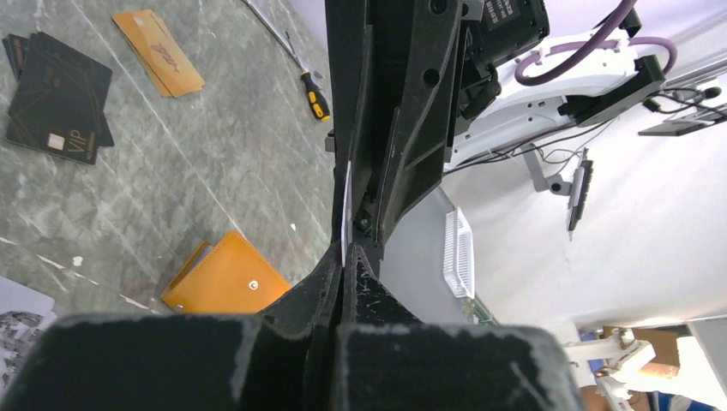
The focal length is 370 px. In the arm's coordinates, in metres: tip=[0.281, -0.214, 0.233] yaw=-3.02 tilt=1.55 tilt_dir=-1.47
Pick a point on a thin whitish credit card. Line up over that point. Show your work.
Thin whitish credit card: pixel (345, 206)
Going straight down, the gripper lands at: (95, 344)
Error right in the image ≈ -0.003 m
Error up in the image ≈ 0.019 m
Image right, in the arm's axes = (cos(yaw), sin(yaw)) = (cos(-3.02), sin(-3.02)) = (-0.993, -0.121)
Image up, in the arm's axes = (-sin(yaw), cos(yaw)) = (0.121, -0.993)
Move = error right × image right + error up × image up = -0.003 × (-0.993, -0.121) + 0.019 × (0.121, -0.993) = (0.005, -0.019) m
Goal = tip + move = (0.281, -0.214) + (0.005, -0.019) = (0.286, -0.233) m
Distance to move = √(0.005² + (-0.019)²) = 0.01965 m
Lined up to begin with (within 0.02 m)? 0.01965 < 0.02, so yes
